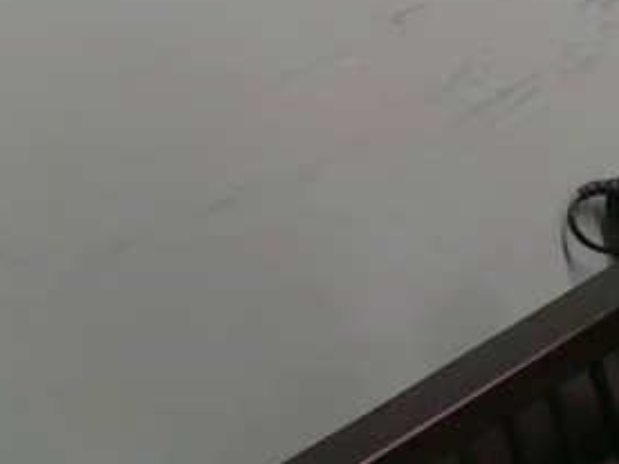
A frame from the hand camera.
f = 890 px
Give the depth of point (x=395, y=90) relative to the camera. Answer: The depth is 48.4cm.
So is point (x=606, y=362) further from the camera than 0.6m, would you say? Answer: no
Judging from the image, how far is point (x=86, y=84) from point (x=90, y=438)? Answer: They're about 18.4cm apart.
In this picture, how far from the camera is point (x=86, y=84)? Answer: The camera is 42.3cm from point (x=86, y=84).
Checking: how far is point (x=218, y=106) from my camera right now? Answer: About 45.0cm.
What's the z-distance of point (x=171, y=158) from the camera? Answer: 44.7cm or so.
